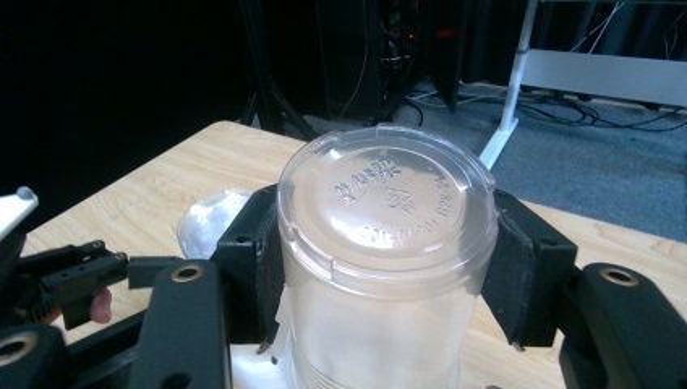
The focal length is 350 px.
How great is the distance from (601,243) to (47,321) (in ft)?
1.620

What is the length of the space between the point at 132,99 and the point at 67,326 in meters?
0.983

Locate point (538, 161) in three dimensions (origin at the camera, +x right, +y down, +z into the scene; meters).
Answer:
(0.837, -0.139, 1.497)

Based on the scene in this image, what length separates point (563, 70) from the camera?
1393 mm

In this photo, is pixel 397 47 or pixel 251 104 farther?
pixel 397 47

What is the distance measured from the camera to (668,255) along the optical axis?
358mm

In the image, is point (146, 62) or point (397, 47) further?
point (397, 47)

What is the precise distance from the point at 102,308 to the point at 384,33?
1741mm

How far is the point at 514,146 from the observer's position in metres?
1.595

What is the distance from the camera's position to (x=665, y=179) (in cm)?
135.2

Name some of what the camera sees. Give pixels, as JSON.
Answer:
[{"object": "single clear cup", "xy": [384, 261]}]

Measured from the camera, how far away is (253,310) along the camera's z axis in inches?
2.84

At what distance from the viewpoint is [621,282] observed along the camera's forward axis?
0.065 m

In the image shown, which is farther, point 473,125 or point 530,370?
point 473,125

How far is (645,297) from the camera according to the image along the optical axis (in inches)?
2.40

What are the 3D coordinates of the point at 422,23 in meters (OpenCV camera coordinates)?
(0.428, -0.919, 1.891)

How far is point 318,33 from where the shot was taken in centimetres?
150.0

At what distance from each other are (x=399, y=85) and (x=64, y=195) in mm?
1536
